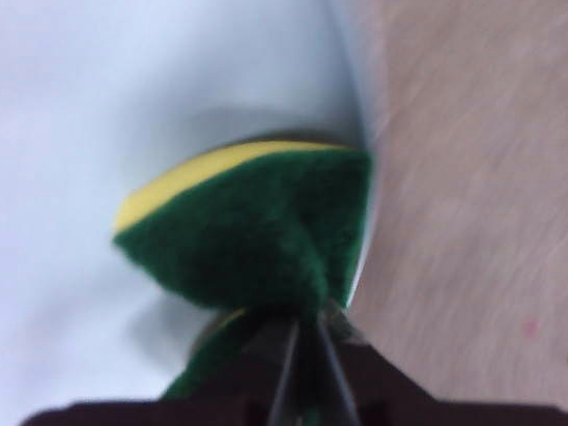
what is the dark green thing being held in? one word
gripper

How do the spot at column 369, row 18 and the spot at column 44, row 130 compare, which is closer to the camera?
the spot at column 44, row 130

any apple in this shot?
no, no apple

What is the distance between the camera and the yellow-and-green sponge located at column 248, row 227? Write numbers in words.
fourteen centimetres

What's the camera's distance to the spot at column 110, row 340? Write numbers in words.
twenty-two centimetres

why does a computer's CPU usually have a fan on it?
It carries heat away so the chip doesn't overheat and slow down or shut off.

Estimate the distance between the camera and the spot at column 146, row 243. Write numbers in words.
twenty centimetres

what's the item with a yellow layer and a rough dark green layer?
a scrubbing sponge

